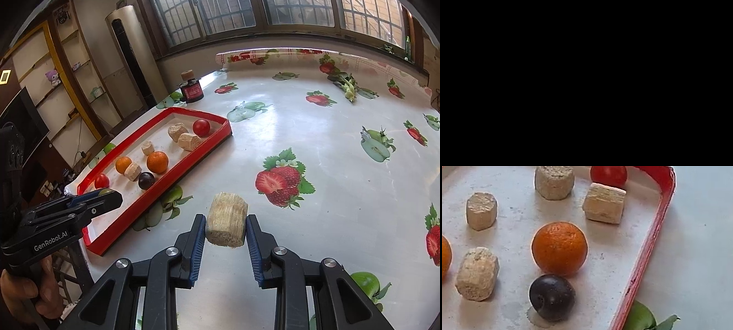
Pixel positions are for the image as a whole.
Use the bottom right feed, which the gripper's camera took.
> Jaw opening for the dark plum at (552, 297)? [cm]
2.8 cm
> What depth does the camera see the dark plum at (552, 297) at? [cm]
18.5 cm
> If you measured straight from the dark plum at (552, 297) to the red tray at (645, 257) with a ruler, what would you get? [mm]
66 mm
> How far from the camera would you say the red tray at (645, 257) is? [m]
0.209 m
